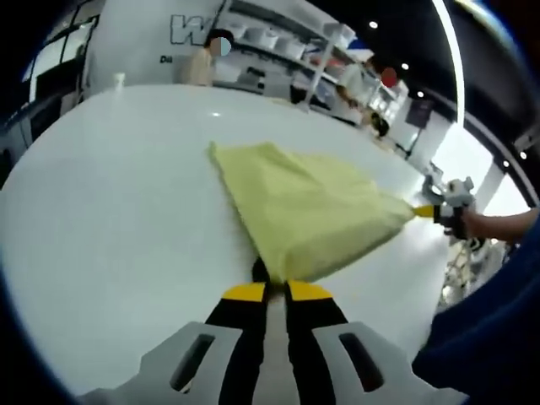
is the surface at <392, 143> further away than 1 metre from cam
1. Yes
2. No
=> 1
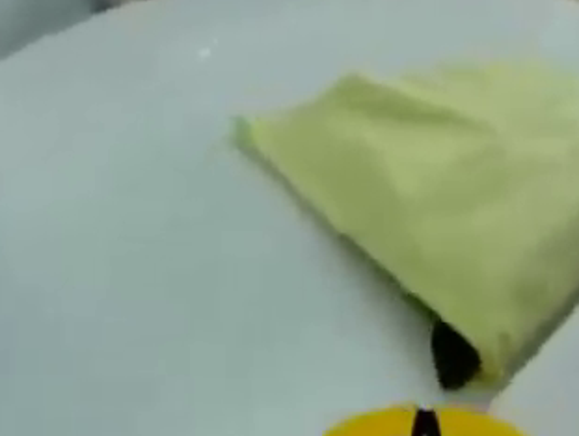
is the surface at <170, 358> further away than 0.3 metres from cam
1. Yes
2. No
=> 2
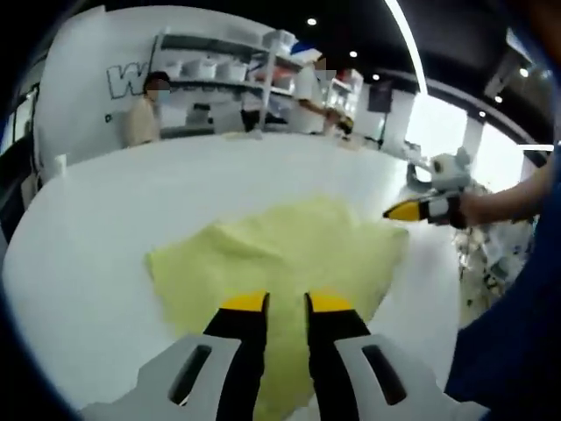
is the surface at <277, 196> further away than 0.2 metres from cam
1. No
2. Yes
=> 2
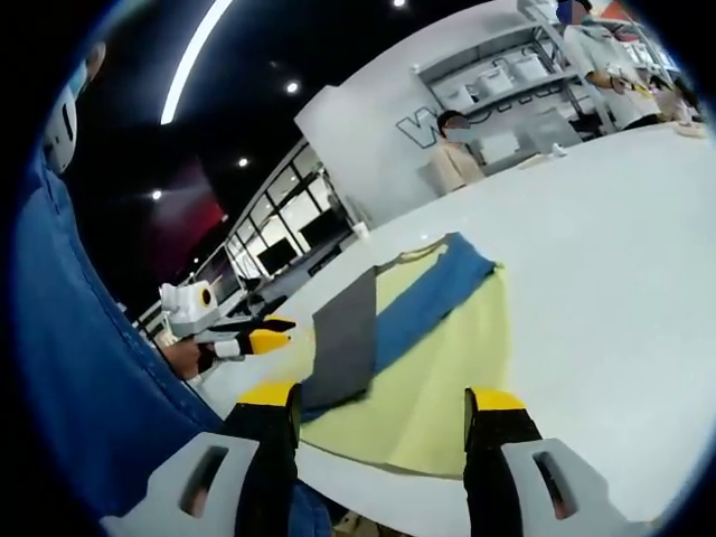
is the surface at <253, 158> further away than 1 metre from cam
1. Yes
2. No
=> 1
